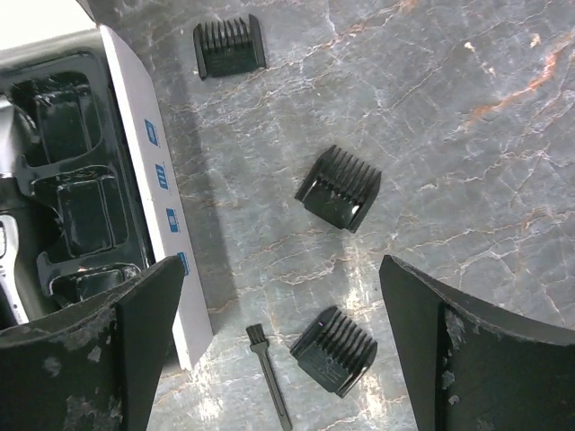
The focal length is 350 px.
Input: Please say if the box @ column 39, row 29 is on the left or right of the tool.
Output: left
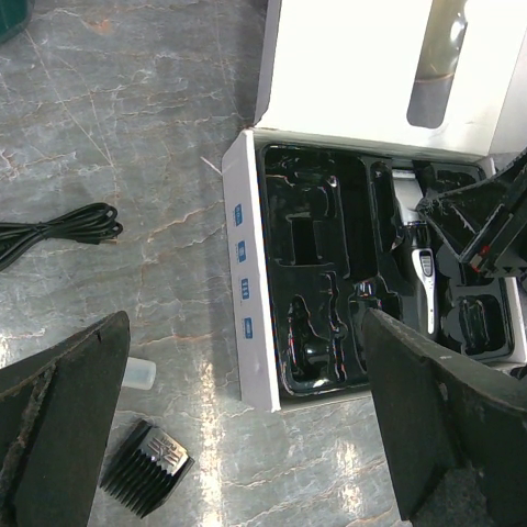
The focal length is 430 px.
Input: Please say if the box @ column 339, row 57 is on the left or right of the tool.
Output: right
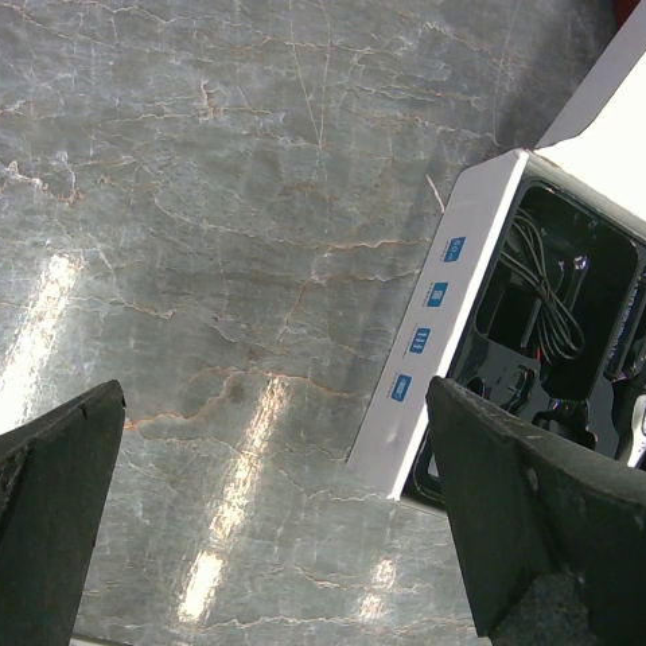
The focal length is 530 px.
Input: Please say if the box @ column 621, row 148 is on the left or right of the tool.
Output: right
